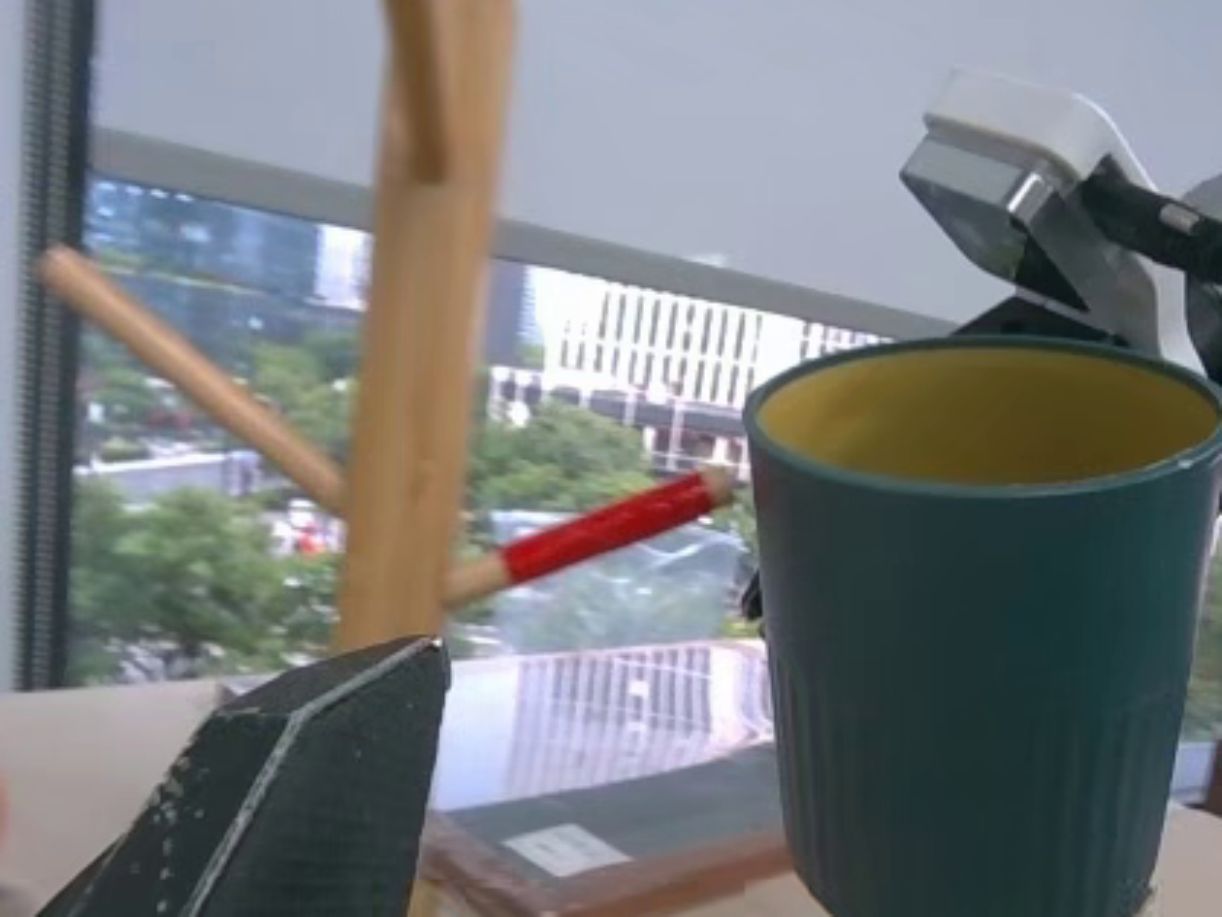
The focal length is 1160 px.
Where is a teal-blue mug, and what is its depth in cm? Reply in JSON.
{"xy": [987, 510], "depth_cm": 16.2}
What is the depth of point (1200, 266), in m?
0.238
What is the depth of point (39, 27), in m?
0.772
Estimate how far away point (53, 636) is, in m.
0.888
